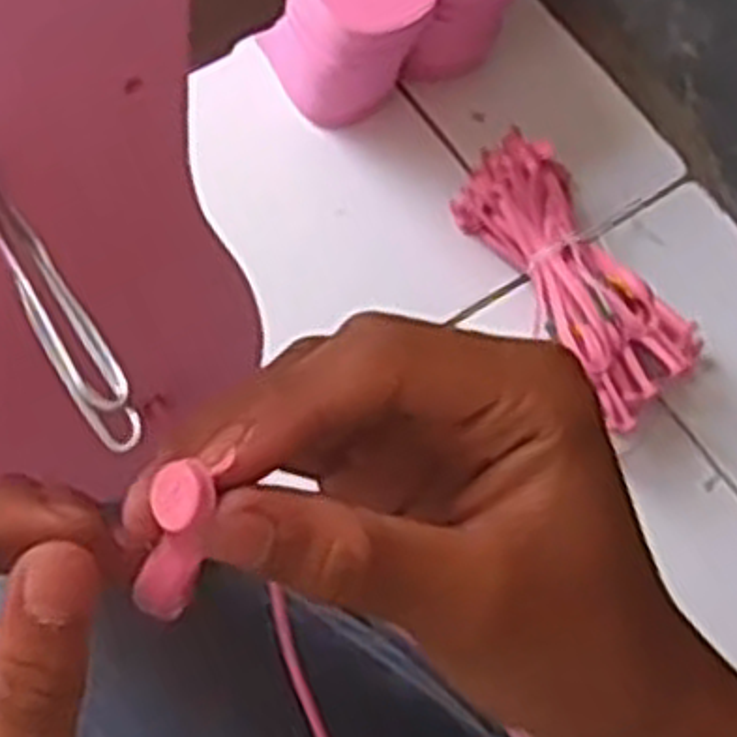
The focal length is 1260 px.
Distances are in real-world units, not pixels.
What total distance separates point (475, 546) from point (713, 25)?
68.8 centimetres

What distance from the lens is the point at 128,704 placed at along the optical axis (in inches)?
17.67

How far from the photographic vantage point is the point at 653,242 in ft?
3.03

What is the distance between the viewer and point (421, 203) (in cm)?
89.8

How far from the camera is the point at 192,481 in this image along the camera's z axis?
23.2 centimetres

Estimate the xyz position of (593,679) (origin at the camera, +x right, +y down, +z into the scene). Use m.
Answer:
(0.047, 0.066, 0.273)

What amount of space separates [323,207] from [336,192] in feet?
0.05

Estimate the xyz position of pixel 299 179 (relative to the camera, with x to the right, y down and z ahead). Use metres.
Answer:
(-0.050, -0.133, 0.886)

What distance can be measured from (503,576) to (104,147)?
0.413ft

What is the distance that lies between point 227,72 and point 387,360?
656 mm

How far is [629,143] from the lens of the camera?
3.141 feet

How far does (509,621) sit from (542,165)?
650mm

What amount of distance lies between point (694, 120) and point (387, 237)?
233mm

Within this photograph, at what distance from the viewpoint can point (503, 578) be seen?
256 mm

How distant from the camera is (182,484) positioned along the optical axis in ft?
0.76

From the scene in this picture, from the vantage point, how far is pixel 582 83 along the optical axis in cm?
96.3

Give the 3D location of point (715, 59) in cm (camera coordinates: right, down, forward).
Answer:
(23.0, -20.8, 87.2)

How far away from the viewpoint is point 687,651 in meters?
0.30
